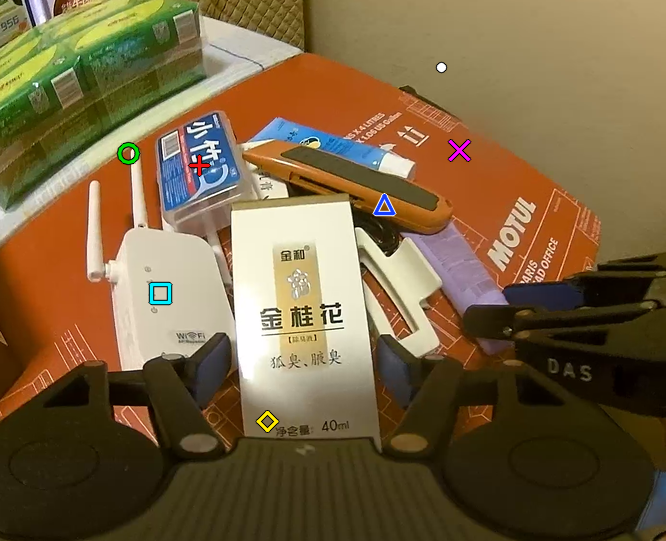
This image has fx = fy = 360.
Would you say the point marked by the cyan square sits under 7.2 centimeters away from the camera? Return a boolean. false
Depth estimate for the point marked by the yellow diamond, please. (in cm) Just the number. 14.1
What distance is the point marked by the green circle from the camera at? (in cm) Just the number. 28.0
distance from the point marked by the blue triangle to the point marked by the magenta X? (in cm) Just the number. 14.1
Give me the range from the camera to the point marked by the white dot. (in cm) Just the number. 75.2
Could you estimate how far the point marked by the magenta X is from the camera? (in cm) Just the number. 31.2
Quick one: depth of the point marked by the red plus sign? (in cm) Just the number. 19.9
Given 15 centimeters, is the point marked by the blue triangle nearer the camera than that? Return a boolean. false
